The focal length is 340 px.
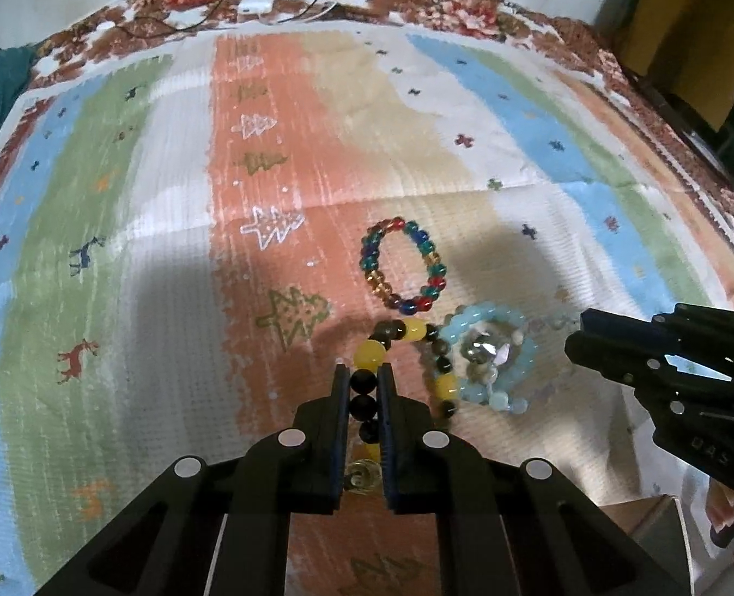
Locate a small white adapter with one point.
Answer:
(256, 1)

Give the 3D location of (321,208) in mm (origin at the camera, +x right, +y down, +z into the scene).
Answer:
(-32, -62, 225)

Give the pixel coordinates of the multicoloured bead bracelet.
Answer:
[403,273]

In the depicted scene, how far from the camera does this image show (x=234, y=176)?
0.229 metres

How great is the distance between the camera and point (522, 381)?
0.607ft

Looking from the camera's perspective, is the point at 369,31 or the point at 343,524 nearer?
the point at 343,524

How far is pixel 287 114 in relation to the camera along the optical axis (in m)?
0.281

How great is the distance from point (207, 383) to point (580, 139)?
526mm

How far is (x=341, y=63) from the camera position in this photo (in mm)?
354

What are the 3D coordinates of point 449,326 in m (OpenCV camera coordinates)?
(0.049, 0.017, 0.194)

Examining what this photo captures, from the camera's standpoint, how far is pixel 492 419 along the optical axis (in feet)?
0.563

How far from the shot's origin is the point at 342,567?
4.77 inches

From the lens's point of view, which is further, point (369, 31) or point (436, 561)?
point (369, 31)

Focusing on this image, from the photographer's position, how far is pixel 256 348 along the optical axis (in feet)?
0.562

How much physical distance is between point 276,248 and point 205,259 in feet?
0.152

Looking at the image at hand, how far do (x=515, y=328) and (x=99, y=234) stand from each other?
0.302 m

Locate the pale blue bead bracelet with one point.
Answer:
(498, 360)

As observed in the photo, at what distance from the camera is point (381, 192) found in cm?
24.2

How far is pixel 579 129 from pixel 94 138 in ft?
2.123

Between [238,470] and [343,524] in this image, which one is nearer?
[238,470]
